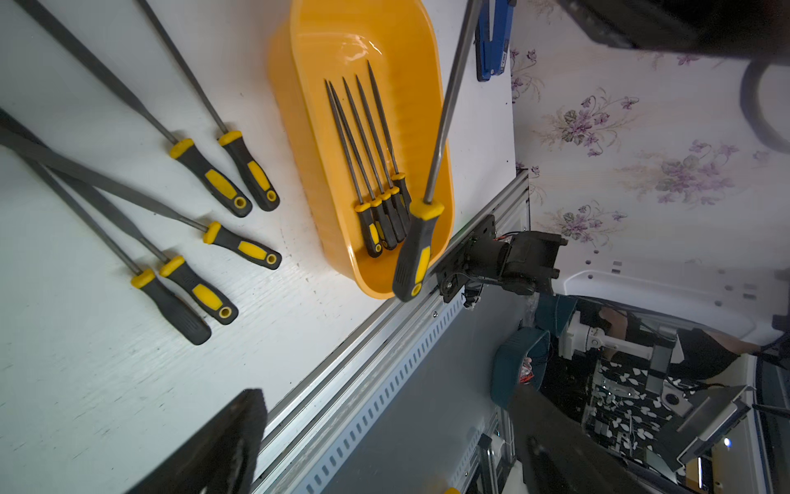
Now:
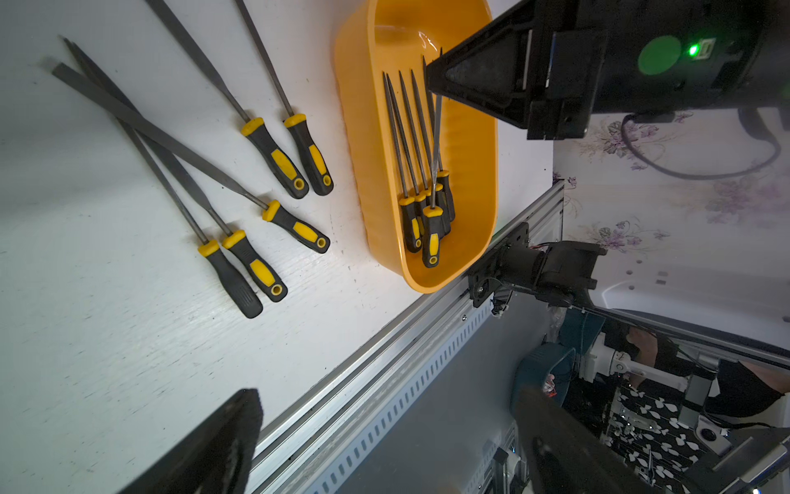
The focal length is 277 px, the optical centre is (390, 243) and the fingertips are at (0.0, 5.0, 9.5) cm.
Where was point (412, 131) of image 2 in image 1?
[363, 137]
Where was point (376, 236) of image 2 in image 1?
[330, 246]
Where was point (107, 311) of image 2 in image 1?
[30, 357]
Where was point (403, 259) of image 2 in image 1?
[354, 269]
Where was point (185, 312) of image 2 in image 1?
[125, 347]
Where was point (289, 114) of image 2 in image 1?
[223, 131]
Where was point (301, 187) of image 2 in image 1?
[243, 205]
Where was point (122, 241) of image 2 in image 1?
[41, 283]
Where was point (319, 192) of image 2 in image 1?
[265, 207]
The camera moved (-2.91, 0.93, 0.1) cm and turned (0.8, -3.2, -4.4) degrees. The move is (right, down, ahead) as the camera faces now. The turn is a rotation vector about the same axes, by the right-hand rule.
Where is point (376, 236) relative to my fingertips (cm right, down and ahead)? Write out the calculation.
Match in image 1: (330, 246)
Lens distortion: small
With the camera's turn undone = (330, 246) rotated by (-0.8, 3.2, 4.4) degrees = (346, 246)
Parallax in x = 346 - 376 = -30 px
Pixels from centre = 346 - 390 = -44 px
Depth = (focal length * move right - pixels from centre * move ahead) / parallax = (277 * (-2.91) - (-44) * 0.1) / (-30) = (-806.07 - (-4.4)) / (-30) = -801.67 / (-30) = 26.7 cm
Right of the camera = (x - centre x) * depth / focal length = (376 - 390) * 26.7 / 277 = -1.3 cm
Down from the camera = (y - centre y) * depth / focal length = (236 - 243) * 26.7 / 277 = -0.7 cm
Offset = (right, down, depth) - fingertips = (-1.3, -0.7, 26.7) - (0.0, 5.0, 9.5) = (-1.3, -5.7, 17.2) cm
Between the fingers? no
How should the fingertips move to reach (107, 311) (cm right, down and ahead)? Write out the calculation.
Match in image 1: (30, 357)
Lens distortion: small
With the camera's turn undone = (30, 357) rotated by (-0.8, 3.2, 4.4) degrees = (60, 328)
Parallax in x = 60 - 107 = -47 px
Pixels from centre = 60 - 390 = -330 px
Depth = (focal length * move right - pixels from centre * move ahead) / parallax = (277 * (-2.91) - (-330) * 0.1) / (-47) = (-806.07 - (-33)) / (-47) = -773.07 / (-47) = 16.4 cm
Right of the camera ~ -16.8 cm
Down from the camera ~ 3.8 cm
Offset = (right, down, depth) - fingertips = (-16.8, 3.8, 16.4) - (0.0, 5.0, 9.5) = (-16.8, -1.2, 6.9) cm
Between the fingers? no
